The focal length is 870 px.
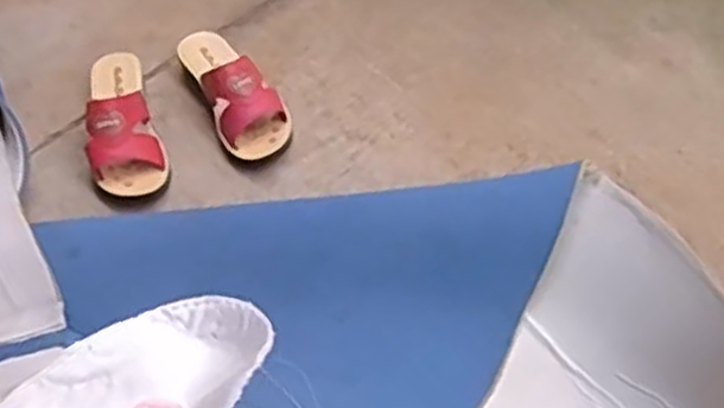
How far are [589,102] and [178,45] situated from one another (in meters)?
0.541

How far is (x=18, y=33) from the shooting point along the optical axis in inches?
47.32

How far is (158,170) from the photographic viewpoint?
39.89 inches

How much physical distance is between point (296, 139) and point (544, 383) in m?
0.409

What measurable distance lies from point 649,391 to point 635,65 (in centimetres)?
49.2

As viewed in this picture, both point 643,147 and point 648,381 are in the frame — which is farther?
point 643,147

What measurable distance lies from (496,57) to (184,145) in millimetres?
434

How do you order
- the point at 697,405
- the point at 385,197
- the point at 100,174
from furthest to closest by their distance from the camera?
the point at 100,174 > the point at 385,197 > the point at 697,405

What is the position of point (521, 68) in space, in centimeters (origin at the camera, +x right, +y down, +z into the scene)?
(21.3, -18.1, 116.7)

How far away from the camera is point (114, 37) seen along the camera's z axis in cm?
118.3

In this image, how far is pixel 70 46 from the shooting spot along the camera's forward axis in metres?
1.189

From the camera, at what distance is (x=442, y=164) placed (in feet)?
3.411

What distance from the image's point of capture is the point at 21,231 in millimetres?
936

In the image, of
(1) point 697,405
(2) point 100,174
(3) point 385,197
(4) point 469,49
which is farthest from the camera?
(4) point 469,49

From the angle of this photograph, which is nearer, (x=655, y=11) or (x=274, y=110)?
(x=274, y=110)

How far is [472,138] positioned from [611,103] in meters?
0.202

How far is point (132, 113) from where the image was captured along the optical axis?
101.2 centimetres

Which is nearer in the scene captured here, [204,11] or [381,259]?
[381,259]

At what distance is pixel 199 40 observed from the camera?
1134 mm

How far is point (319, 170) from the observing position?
3.376ft

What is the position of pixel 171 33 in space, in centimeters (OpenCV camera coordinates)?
(-26.0, -23.2, 118.8)

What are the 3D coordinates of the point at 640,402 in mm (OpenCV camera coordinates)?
(269, 192, 848)

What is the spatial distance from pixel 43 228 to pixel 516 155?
55.1 centimetres
